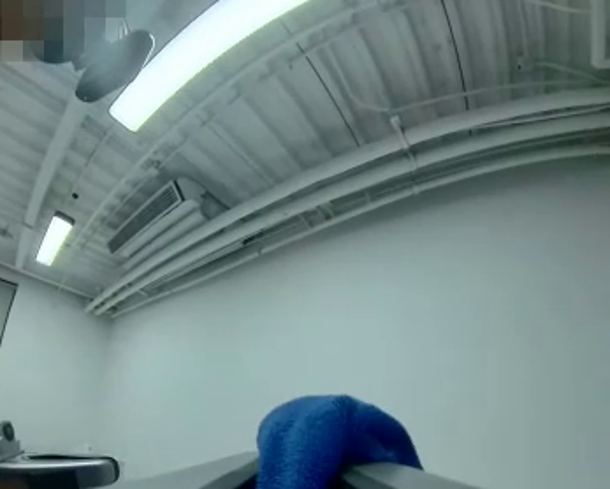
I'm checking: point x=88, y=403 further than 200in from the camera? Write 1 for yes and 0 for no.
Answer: 0
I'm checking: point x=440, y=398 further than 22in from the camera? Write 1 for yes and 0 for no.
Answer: 1
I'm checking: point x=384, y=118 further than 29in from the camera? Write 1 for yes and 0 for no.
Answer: 1
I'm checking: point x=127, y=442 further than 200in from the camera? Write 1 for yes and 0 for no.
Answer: 0
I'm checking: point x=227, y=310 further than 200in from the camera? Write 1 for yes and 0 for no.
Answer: 0
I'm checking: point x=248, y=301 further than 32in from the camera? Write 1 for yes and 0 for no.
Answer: 1
